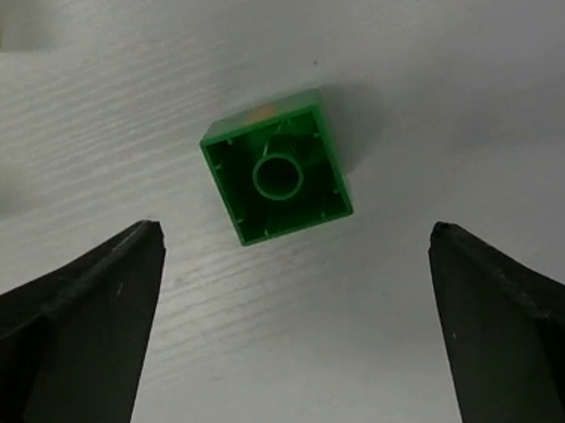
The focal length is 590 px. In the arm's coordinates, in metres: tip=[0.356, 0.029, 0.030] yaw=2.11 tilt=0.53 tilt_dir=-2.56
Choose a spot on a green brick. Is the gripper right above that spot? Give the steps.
Green brick: pixel (271, 154)
Going straight down, the gripper lands at: (295, 223)
Error right in the image ≈ -0.005 m
Error up in the image ≈ 0.018 m
Image right, in the arm's axes = (cos(yaw), sin(yaw)) = (cos(2.11), sin(2.11)) = (-0.513, 0.858)
Image up, in the arm's axes = (-sin(yaw), cos(yaw)) = (-0.858, -0.513)
Move = error right * image right + error up * image up = -0.005 * (-0.513, 0.858) + 0.018 * (-0.858, -0.513) = (-0.013, -0.014) m
Target = tip + move = (0.356, 0.029) + (-0.013, -0.014) = (0.343, 0.015) m
Distance to move = sqrt((-0.013)^2 + (-0.014)^2) = 0.019 m
Lined up (within 0.02 m)? 0.019 < 0.02, so yes
